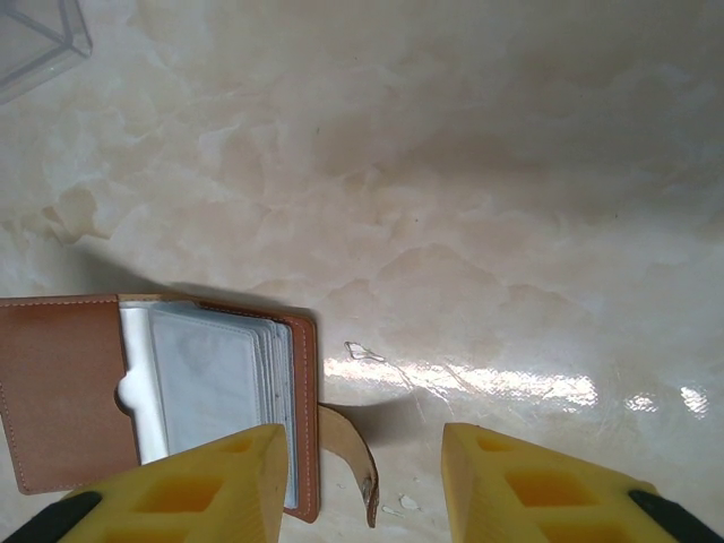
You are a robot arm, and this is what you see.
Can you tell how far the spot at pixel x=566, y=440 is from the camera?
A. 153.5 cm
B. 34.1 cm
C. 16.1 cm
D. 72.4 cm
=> C
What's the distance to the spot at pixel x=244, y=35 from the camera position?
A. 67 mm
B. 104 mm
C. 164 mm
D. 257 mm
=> C
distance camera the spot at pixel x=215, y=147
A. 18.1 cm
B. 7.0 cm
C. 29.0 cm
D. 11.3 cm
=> A
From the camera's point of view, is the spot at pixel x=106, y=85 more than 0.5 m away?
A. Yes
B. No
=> B
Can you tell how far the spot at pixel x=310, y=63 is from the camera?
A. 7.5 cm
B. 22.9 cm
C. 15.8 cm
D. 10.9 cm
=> C
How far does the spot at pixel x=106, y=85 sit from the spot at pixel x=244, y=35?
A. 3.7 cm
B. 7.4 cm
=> B
